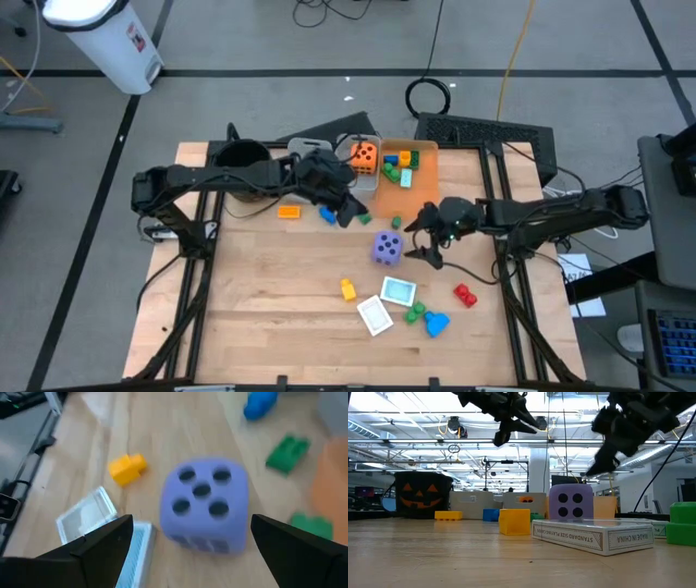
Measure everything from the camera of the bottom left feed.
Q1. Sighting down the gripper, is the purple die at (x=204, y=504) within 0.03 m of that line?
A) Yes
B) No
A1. A

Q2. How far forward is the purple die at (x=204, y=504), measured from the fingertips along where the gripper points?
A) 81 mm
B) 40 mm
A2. B

